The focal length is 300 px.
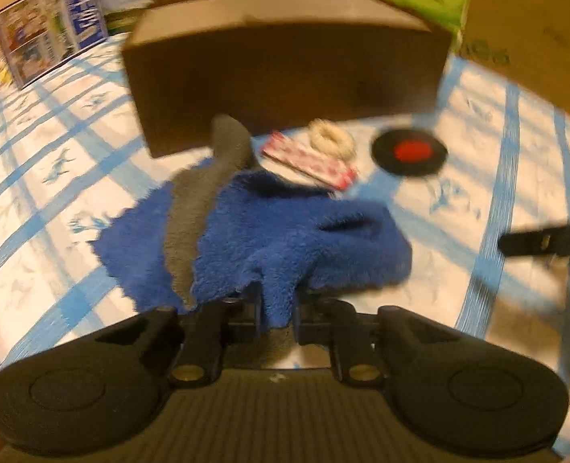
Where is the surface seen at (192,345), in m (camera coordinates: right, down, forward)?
(-0.025, 0.031, 0.074)

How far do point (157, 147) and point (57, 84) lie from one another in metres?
0.43

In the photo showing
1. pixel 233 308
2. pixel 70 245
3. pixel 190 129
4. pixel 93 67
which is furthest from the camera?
pixel 93 67

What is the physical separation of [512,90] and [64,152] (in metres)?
0.75

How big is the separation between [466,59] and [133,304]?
0.71 meters

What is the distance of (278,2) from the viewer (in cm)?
36.8

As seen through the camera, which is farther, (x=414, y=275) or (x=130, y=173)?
(x=130, y=173)

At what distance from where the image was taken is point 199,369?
0.206 ft

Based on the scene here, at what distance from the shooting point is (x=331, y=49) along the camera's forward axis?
23.1 cm

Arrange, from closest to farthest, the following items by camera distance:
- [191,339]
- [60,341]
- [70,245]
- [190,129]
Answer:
[191,339]
[60,341]
[70,245]
[190,129]

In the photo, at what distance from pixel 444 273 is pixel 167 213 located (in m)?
0.22

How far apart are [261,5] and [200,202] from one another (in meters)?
0.37

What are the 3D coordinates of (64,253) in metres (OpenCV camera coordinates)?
(-0.187, 0.021, 0.205)

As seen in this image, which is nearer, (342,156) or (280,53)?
(280,53)

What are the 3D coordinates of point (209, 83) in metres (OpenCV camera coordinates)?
(-0.064, -0.125, 0.227)

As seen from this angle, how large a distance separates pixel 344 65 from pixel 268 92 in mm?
78

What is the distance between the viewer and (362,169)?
0.876 ft

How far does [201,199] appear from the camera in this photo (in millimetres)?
197

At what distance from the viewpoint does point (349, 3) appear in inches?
15.33

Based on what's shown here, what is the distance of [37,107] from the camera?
0.37m

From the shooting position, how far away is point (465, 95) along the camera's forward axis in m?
0.38

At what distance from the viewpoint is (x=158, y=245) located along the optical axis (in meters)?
0.20

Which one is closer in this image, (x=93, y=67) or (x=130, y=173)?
(x=130, y=173)
